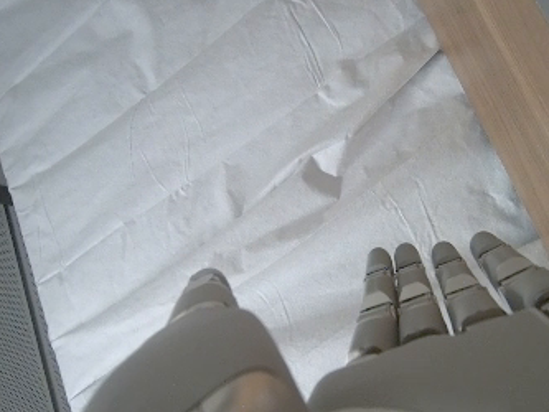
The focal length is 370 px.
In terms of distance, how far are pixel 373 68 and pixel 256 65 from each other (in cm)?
20.3

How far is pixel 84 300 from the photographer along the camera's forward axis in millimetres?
742

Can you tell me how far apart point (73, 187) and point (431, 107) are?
688 mm

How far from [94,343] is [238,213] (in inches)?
13.80

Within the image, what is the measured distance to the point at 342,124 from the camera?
59.8cm

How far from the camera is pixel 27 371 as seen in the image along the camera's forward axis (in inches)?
53.96

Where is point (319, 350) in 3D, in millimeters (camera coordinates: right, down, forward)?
(69, 201, 530)

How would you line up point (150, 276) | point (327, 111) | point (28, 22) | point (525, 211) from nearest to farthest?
point (525, 211)
point (327, 111)
point (150, 276)
point (28, 22)

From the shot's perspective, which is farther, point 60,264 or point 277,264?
point 60,264

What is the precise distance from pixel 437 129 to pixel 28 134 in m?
0.828

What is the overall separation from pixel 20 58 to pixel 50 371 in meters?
1.032

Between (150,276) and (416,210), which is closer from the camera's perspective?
(416,210)

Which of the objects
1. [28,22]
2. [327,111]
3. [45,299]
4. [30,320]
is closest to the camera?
[327,111]

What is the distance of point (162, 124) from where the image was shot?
734 millimetres

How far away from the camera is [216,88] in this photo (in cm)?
69.7

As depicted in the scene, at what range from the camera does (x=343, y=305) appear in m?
0.553

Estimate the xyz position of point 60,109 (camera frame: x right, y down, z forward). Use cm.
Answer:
(-43.1, -17.5, 85.4)

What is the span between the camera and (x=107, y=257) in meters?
0.739

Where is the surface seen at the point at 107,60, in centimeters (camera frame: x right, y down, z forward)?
(-32.3, -26.1, 82.5)

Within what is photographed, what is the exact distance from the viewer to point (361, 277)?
561 millimetres

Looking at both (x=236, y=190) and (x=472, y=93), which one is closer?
(x=472, y=93)

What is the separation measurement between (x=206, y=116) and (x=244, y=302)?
1.030 ft

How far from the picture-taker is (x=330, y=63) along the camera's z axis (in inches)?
24.84
